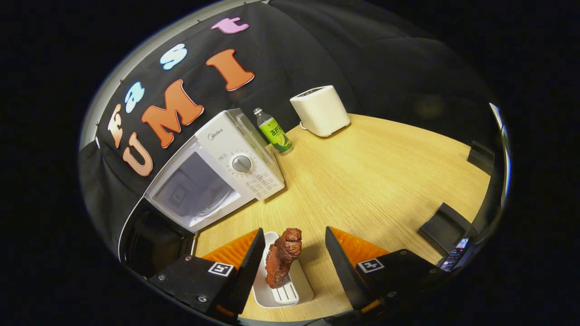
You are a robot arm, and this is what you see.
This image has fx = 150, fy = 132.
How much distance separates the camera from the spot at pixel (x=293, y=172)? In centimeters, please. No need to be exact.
41

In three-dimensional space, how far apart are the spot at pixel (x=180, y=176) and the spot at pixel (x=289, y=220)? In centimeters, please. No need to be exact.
31

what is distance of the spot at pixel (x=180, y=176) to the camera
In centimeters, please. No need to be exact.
30

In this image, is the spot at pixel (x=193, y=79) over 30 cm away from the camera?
Yes

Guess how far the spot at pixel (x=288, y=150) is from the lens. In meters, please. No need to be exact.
0.51

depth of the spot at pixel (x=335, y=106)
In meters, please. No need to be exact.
0.40

